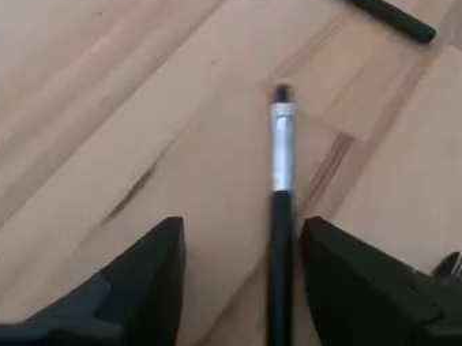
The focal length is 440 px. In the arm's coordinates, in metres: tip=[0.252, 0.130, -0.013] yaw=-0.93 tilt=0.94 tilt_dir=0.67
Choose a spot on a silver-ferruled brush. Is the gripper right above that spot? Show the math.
Silver-ferruled brush: at (280, 138)
Spot straight below the gripper: (244, 243)
Error right in the picture ≈ 0.011 m
Error up in the picture ≈ 0.030 m
Picture right, in the arm's axes = (cos(yaw), sin(yaw)) = (cos(-0.93), sin(-0.93)) = (0.598, -0.802)
Picture up, in the arm's axes = (-sin(yaw), cos(yaw)) = (0.802, 0.598)
Move = error right · picture right + error up · picture up = 0.011 · (0.598, -0.802) + 0.030 · (0.802, 0.598) = (0.031, 0.009) m
Target = tip + move = (0.252, 0.130) + (0.031, 0.009) = (0.283, 0.139) m
Length of the move = √(0.031² + 0.009²) = 0.032 m
Lined up (within 0.02 m)? 0.032 ≥ 0.02, so no
